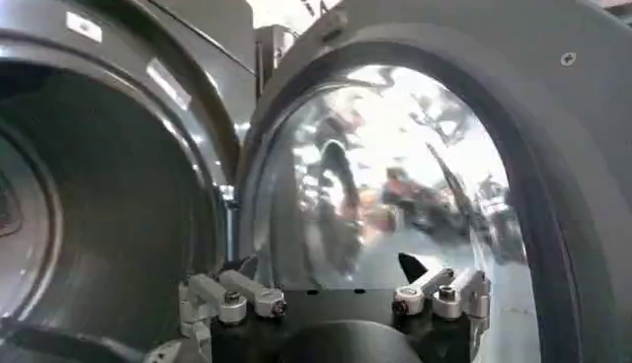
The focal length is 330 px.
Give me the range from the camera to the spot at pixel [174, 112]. roughly 0.456 m
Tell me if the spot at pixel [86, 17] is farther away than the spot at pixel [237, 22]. no
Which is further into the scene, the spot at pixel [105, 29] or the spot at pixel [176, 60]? the spot at pixel [176, 60]
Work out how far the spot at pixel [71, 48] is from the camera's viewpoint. roughly 0.334 m
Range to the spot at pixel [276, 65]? roughly 0.730 m
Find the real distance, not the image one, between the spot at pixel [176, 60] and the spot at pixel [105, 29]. roughly 0.095 m
